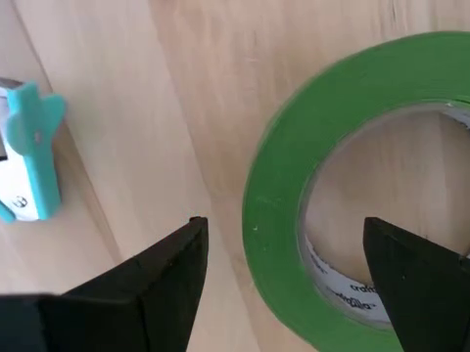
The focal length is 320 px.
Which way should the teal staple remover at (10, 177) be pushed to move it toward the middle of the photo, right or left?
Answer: right
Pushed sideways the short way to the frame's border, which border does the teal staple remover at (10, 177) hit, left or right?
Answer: left
